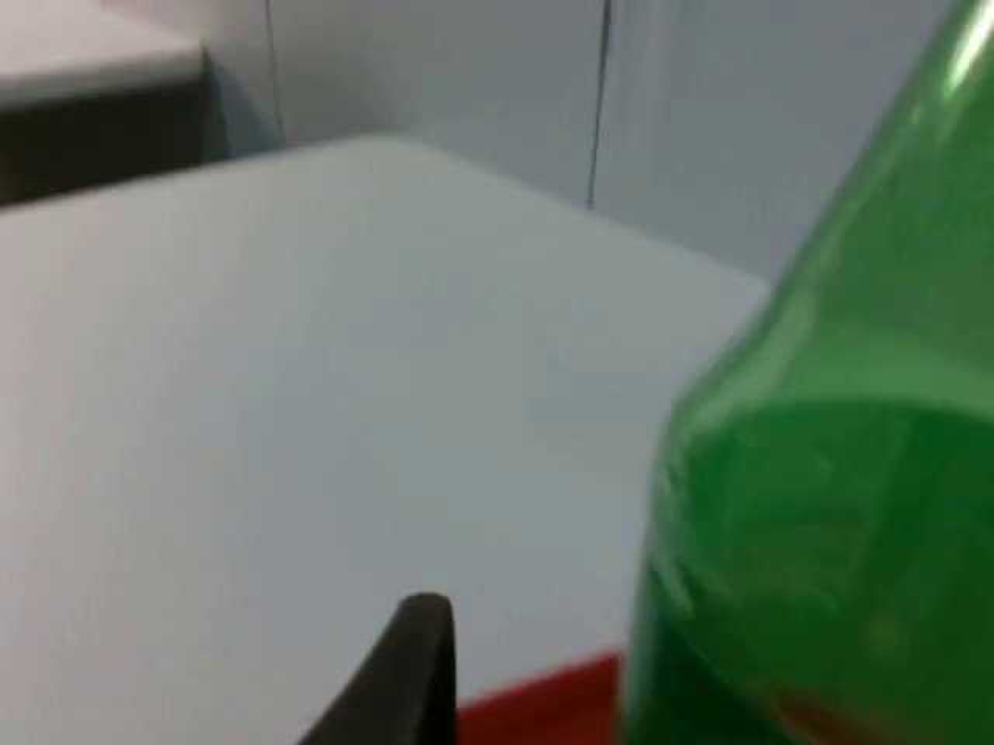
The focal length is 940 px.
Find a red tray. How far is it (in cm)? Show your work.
Pixel: (564, 706)
Edges: (483, 699), (614, 699)
Apparent size = 614 - 483 = 131 px
Real size: about 3.7 cm
Distance = focal length * real size / apparent size = 940 * 3.7 / 131 = 26.5 cm
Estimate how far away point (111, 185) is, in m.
1.01
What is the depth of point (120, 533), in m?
0.33
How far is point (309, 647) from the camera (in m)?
0.28
